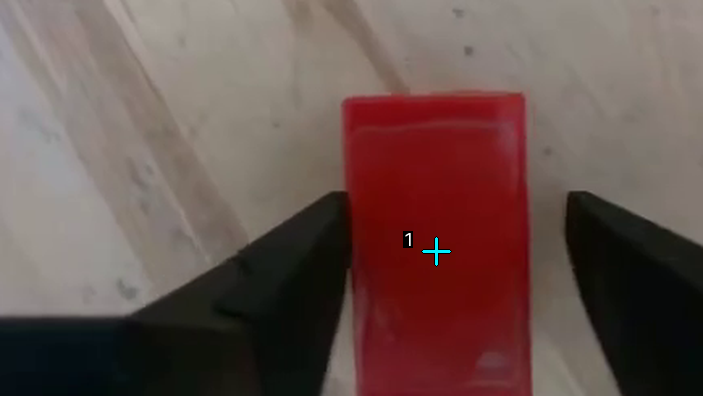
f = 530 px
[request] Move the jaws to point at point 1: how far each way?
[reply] left: 5 millimetres, down: 3 millimetres
